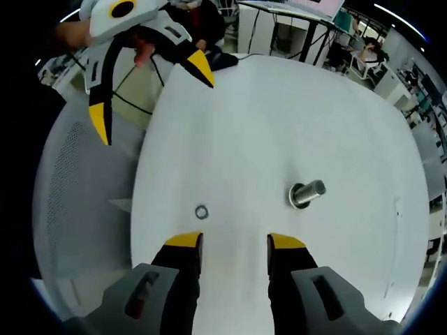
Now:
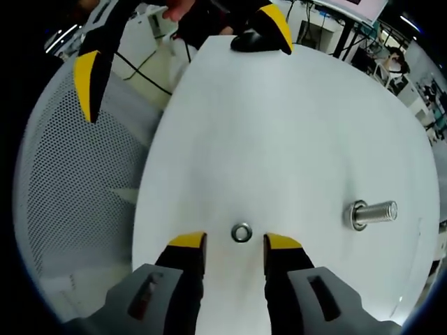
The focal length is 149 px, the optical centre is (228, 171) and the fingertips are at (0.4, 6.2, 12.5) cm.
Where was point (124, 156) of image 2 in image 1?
[119, 170]
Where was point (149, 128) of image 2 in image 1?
[135, 146]
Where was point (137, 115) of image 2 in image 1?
[126, 137]
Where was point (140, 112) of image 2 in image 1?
[128, 134]
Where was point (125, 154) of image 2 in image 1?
[119, 169]
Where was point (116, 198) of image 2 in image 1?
[113, 207]
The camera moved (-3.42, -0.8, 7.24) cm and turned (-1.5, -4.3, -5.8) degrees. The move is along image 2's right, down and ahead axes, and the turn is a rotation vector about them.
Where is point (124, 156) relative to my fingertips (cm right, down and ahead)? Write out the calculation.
In image 1: (119, 170)
Lens distortion: too large to triangulate
Estimated depth: about 14.2 cm
Right of the camera: about -12.1 cm
Down from the camera: about -1.7 cm
From the fingertips = (right, down, depth) - fingertips = (-12.1, -1.7, 14.2) - (0.4, 6.2, 12.5) = (-12.5, -7.9, 1.7) cm
Would closing now pinch that exact spot? no
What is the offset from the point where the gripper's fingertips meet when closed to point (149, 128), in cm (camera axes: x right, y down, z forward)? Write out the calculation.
In image 1: (135, 146)
Lens distortion: too large to triangulate
Estimated depth: about 17.0 cm
Right of the camera: about -10.4 cm
Down from the camera: about -5.6 cm
From the fingertips = (right, down, depth) - fingertips = (-10.4, -5.6, 17.0) - (0.4, 6.2, 12.5) = (-10.8, -11.8, 4.5) cm
Would closing now pinch that exact spot? no
